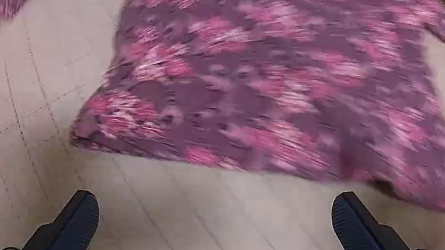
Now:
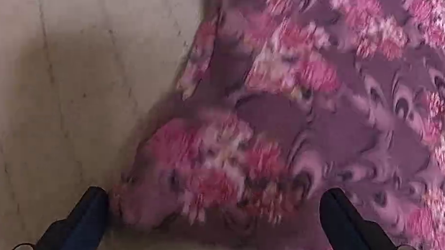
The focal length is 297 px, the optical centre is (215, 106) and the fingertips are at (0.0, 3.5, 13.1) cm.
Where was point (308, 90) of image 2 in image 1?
[170, 76]
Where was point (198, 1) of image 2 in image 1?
[112, 45]
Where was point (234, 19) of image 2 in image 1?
[123, 48]
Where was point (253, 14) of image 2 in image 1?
[133, 44]
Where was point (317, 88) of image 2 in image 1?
[176, 75]
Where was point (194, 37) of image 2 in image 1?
[108, 61]
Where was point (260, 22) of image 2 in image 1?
[137, 47]
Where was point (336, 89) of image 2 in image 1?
[189, 74]
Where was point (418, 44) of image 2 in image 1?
[261, 38]
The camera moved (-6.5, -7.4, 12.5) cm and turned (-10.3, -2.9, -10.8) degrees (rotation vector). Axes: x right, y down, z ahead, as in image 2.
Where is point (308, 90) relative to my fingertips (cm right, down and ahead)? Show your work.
Match in image 1: (170, 76)
Lens distortion: small
Corrected for the turn = (170, 76) rotated by (10.3, 2.9, 10.8) degrees = (196, 14)
Disparity in x = 196 - 308 = -112 px
Pixels from centre = 196 - 215 = -19 px
Depth = (focal length * move right - pixels from centre * move ahead) / disparity = (297 * (-6.5) - (-19) * 12.5) / (-112) = (-1930.5 - (-237.5)) / (-112) = -1693 / (-112) = 15.1 cm
Right of the camera: about 4.9 cm
Down from the camera: about -0.8 cm
From the fingertips = (right, down, depth) - fingertips = (4.9, -0.8, 15.1) - (0.0, 3.5, 13.1) = (4.9, -4.3, 2.0) cm
Would closing now pinch that exact spot? no
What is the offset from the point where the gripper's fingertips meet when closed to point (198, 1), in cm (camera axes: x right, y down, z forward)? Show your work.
Match in image 1: (112, 45)
Lens distortion: too large to triangulate
Depth by eye: about 15.0 cm
Right of the camera: about -0.9 cm
Down from the camera: about -5.5 cm
From the fingertips = (right, down, depth) - fingertips = (-0.9, -5.5, 15.0) - (0.0, 3.5, 13.1) = (-0.9, -9.0, 1.9) cm
Would closing now pinch that exact spot? no
